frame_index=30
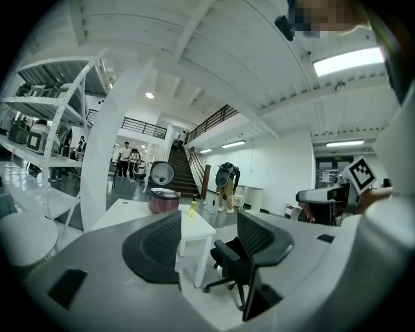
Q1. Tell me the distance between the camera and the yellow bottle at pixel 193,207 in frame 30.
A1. 85 centimetres.

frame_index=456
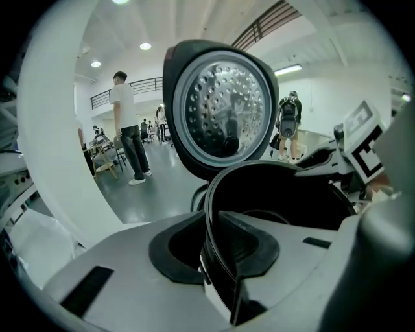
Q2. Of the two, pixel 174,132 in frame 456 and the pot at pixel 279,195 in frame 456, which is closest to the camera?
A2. Pixel 174,132 in frame 456.

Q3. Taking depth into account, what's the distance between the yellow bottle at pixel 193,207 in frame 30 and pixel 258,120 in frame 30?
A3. 231 centimetres.

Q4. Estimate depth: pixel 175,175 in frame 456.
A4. 170 centimetres.

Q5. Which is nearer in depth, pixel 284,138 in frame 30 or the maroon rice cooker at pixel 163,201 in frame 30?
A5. The maroon rice cooker at pixel 163,201 in frame 30.

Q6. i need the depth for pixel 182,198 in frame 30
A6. 300 centimetres.

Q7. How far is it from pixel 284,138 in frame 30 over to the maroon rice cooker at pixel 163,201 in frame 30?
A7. 342 centimetres.

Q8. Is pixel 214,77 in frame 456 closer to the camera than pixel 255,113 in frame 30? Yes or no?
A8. Yes.

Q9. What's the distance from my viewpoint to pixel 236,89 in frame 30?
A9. 156 centimetres.

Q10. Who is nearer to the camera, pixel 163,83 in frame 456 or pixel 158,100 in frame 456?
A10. Pixel 163,83 in frame 456.

